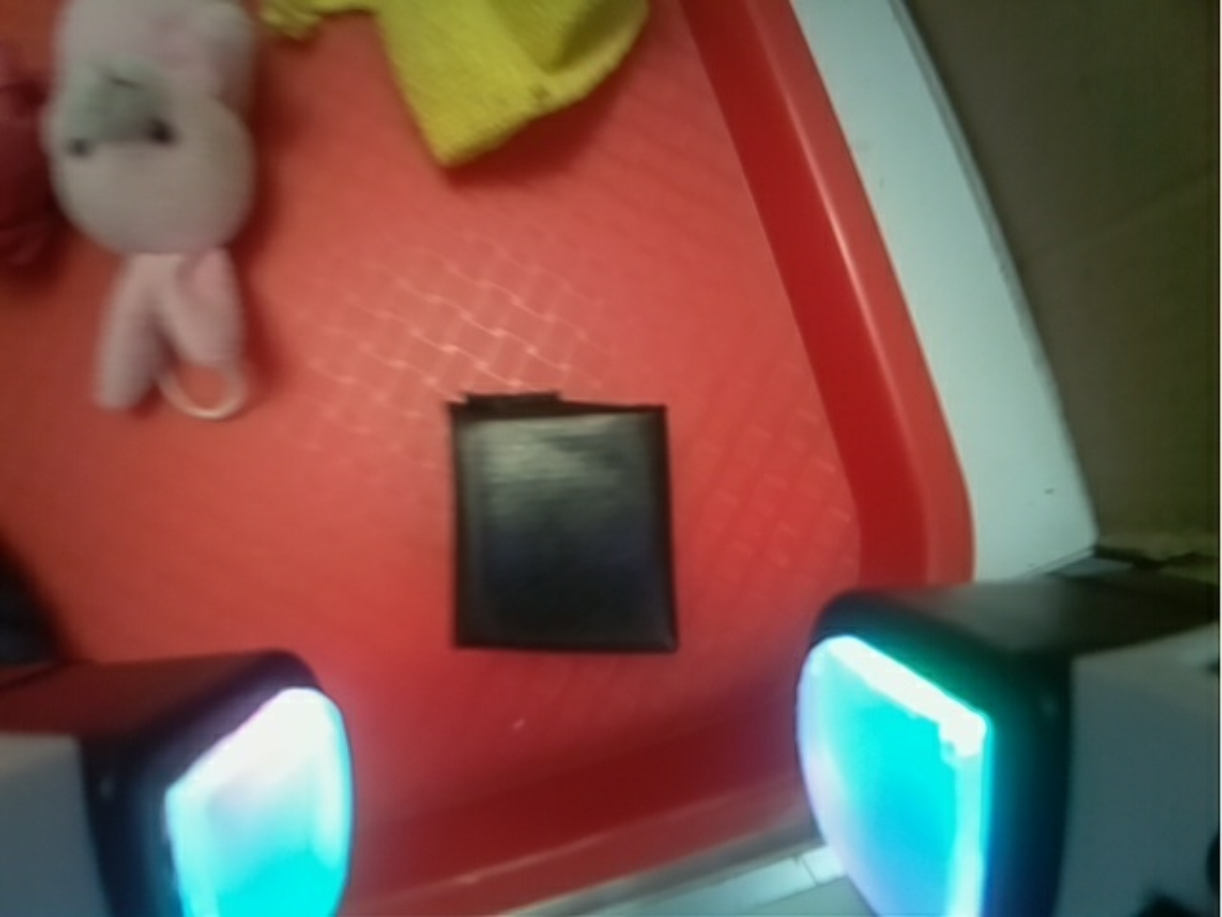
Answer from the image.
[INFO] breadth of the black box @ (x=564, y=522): 4.0 cm.
